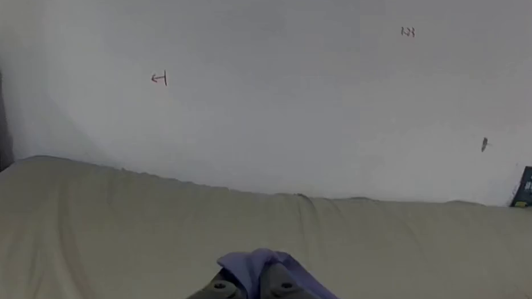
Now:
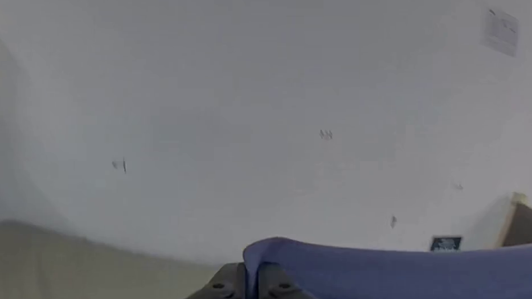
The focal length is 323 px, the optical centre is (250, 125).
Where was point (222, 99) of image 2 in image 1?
out of view
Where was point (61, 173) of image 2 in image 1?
[94, 97]
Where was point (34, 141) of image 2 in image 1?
[63, 63]
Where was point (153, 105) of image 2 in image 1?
[196, 1]
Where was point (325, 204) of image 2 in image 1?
[408, 119]
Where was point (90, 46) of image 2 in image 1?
out of view
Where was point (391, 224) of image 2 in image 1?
[482, 148]
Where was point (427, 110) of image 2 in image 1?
[518, 8]
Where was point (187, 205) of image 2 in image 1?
[242, 122]
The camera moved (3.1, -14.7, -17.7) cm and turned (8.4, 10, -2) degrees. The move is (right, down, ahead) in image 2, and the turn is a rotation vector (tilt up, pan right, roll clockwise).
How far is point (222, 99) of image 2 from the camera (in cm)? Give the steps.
Match in image 1: out of view, so can't triangulate
Depth ≈ 97.8 cm
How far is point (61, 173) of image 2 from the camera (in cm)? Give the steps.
Match in image 1: (94, 97)
Lens distortion: too large to triangulate
Depth ≈ 99.4 cm
